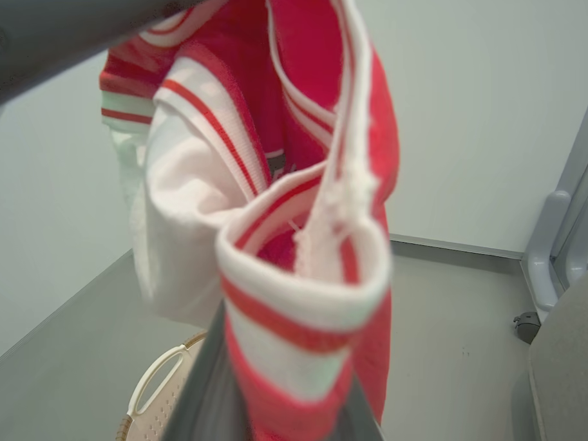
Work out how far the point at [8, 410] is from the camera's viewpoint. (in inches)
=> 20.9
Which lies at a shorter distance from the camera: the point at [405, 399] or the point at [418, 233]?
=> point at [405, 399]
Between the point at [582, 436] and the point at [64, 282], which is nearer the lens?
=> point at [582, 436]
